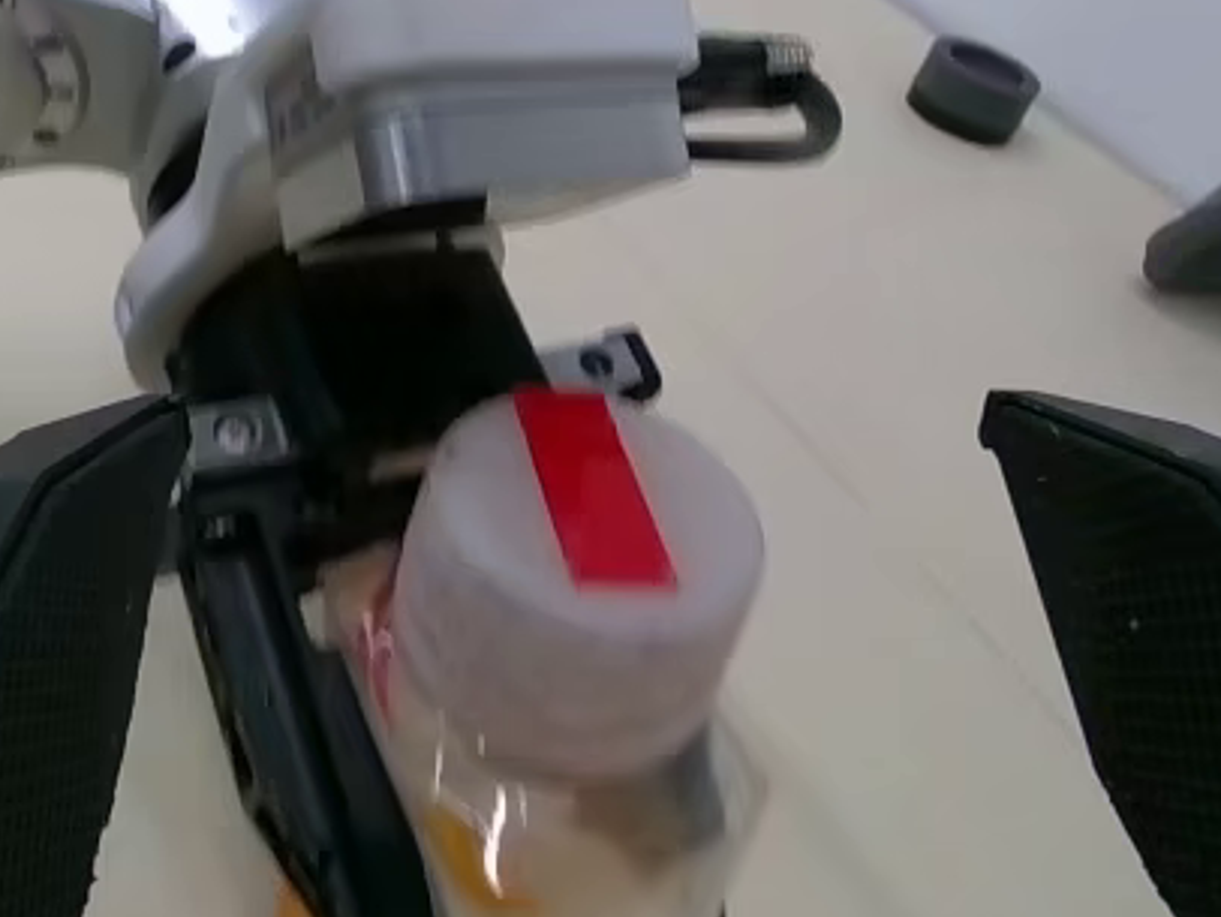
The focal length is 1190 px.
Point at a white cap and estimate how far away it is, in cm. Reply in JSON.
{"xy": [575, 557], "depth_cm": 12.4}
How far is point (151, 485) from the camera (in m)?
0.095
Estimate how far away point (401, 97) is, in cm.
12.4
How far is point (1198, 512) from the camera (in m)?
0.075
